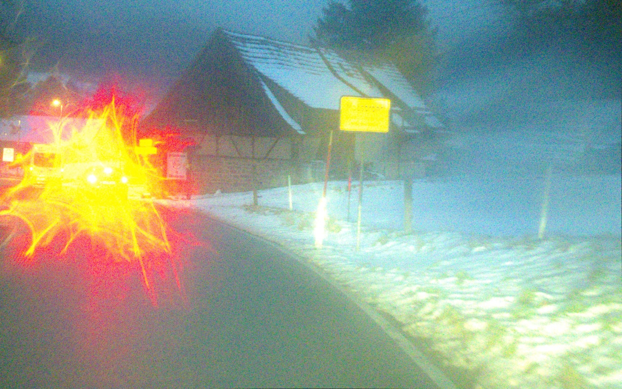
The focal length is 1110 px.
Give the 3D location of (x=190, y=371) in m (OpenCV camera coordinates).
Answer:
(-0.92, 1.40, 8.67)

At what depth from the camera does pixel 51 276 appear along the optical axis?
15.9 meters

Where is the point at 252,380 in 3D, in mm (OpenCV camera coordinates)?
(-418, 1397, 8212)

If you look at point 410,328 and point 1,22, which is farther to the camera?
point 1,22

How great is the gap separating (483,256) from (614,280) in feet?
17.0

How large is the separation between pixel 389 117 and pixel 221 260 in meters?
4.33

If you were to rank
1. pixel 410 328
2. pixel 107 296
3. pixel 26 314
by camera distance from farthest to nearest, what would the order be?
pixel 107 296
pixel 26 314
pixel 410 328

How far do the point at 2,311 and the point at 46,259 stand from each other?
6918 mm

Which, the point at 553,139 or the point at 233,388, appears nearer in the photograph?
the point at 233,388

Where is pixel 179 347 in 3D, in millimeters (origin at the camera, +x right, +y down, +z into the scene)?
(-1130, 1361, 9730)

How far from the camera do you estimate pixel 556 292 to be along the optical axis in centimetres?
1082

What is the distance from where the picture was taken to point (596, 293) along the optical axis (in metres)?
9.74

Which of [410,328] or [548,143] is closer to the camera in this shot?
[410,328]

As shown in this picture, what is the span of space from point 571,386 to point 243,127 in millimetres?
49941

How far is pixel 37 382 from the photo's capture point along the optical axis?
8.25 metres

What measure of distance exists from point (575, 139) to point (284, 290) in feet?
182

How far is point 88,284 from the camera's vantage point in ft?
50.1

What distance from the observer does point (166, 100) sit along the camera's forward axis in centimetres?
5355

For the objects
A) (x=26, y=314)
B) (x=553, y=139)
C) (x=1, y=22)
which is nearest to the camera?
(x=26, y=314)

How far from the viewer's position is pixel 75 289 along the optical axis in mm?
14340

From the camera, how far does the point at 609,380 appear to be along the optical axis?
7081 millimetres

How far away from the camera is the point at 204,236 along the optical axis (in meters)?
24.6

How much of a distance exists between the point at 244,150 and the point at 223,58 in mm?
4826
